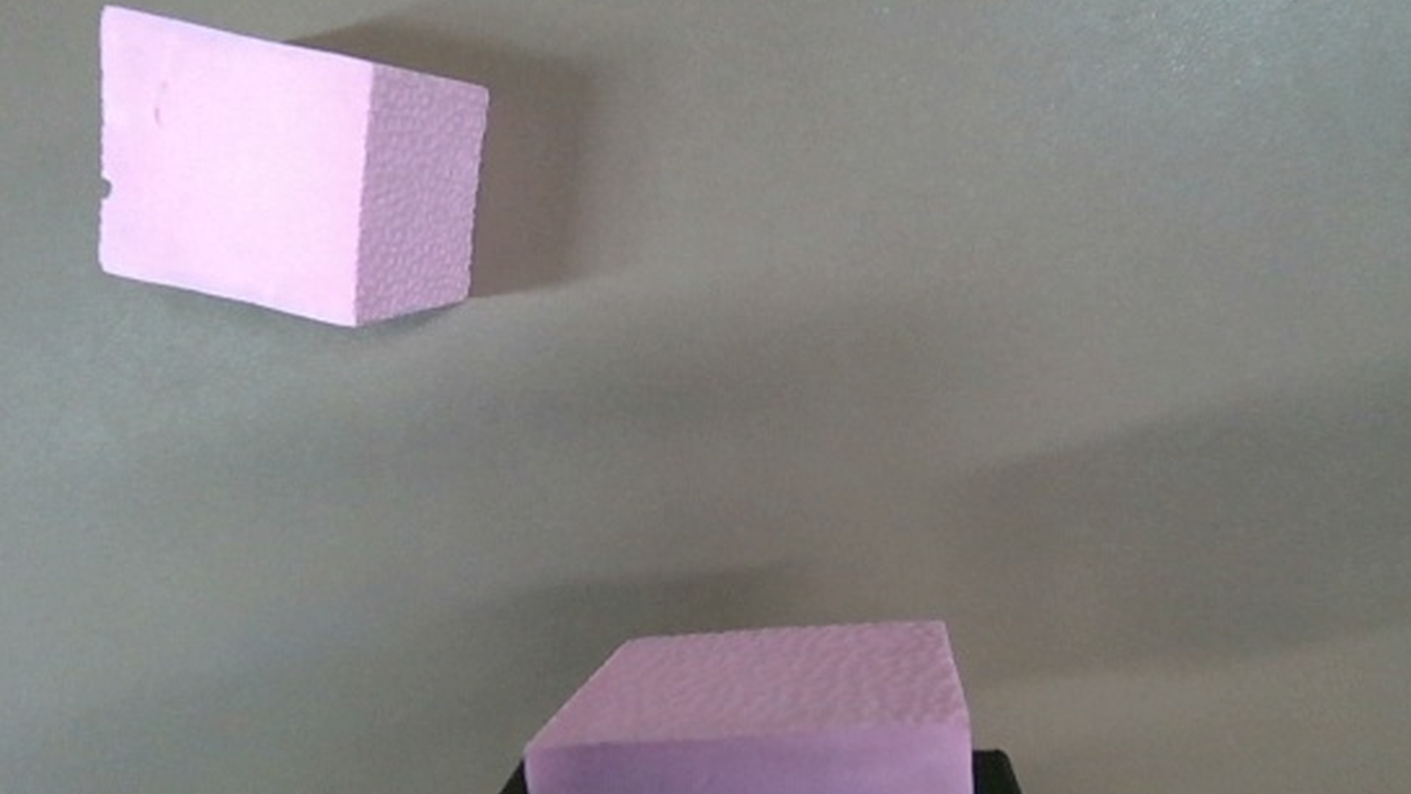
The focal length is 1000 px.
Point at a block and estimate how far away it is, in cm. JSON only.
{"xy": [290, 179], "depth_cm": 22.3}
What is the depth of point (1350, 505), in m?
0.278
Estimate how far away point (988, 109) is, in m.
0.264
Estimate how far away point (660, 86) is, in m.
0.270
